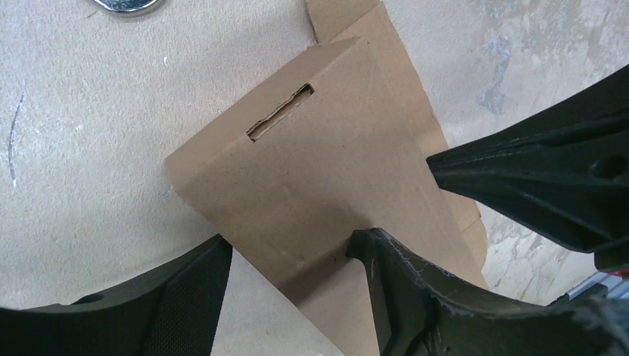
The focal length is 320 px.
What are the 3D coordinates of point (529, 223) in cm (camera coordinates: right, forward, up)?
(10.0, 15.0, -2.0)

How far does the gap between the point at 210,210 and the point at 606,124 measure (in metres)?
0.14

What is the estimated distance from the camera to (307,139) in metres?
0.12

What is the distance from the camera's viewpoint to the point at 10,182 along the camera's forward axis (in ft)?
0.41

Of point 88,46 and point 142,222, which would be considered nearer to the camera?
point 88,46

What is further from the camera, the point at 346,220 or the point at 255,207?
the point at 346,220

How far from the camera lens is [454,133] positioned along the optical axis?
9.12 inches

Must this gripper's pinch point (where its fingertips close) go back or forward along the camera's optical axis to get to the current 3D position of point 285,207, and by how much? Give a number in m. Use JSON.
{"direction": "back", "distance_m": 0.023}

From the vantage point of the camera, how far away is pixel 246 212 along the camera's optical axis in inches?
4.65

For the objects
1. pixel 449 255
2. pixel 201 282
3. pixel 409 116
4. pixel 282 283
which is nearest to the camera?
pixel 201 282

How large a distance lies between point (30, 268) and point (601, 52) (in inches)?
17.69

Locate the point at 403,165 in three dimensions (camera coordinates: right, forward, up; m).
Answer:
(0.038, 0.145, 0.007)

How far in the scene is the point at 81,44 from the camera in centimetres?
12.5

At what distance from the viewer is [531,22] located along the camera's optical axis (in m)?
0.24

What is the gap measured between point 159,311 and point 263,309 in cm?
11.7

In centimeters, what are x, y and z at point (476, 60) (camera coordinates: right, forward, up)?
(11.2, 22.5, 8.6)

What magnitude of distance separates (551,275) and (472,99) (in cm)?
25.1

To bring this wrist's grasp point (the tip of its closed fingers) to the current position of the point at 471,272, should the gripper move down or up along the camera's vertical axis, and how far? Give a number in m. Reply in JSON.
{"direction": "down", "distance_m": 0.030}

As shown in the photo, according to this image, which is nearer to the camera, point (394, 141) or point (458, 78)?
point (394, 141)

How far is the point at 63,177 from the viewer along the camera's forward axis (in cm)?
13.2

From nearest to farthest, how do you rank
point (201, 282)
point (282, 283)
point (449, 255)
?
point (201, 282) → point (282, 283) → point (449, 255)

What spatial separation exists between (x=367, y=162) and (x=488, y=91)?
6.26 inches

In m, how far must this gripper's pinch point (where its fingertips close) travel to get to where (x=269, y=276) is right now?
0.03

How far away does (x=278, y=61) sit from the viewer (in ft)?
0.53

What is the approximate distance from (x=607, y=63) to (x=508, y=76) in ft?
0.49

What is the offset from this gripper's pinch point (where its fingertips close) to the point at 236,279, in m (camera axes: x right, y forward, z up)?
(-0.039, 0.030, -0.031)

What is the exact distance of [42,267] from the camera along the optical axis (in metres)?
0.14
